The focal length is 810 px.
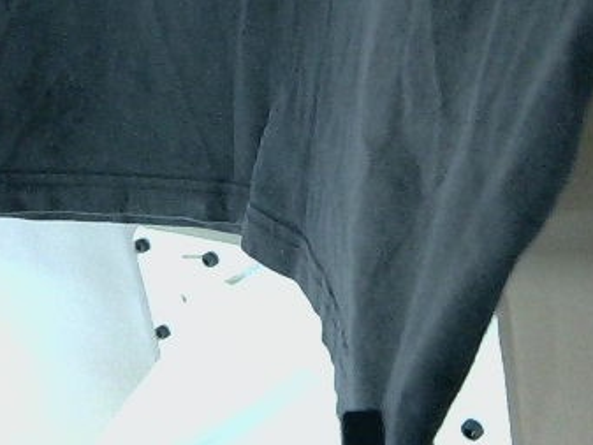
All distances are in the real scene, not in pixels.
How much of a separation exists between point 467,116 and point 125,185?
0.189 metres

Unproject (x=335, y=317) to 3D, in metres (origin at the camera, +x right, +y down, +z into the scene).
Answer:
(0.012, 0.028, 0.246)

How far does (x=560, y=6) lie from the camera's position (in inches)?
7.38

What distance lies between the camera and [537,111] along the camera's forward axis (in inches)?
7.45

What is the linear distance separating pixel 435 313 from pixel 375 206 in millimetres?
51

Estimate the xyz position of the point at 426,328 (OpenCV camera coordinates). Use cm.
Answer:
(2.6, 2.1, 16.6)

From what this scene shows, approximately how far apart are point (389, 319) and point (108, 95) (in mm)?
191

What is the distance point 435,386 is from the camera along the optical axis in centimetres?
15.4

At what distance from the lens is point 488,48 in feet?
0.652

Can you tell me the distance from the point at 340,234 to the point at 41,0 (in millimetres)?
190

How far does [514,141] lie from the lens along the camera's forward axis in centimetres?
19.1

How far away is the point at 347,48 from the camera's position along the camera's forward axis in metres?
0.239

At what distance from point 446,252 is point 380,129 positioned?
44mm

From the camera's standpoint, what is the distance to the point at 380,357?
0.666ft

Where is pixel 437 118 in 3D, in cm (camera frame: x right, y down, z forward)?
(3.6, -2.7, 20.8)

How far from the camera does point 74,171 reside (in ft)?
1.188

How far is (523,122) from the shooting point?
0.190 m

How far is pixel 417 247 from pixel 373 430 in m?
0.069
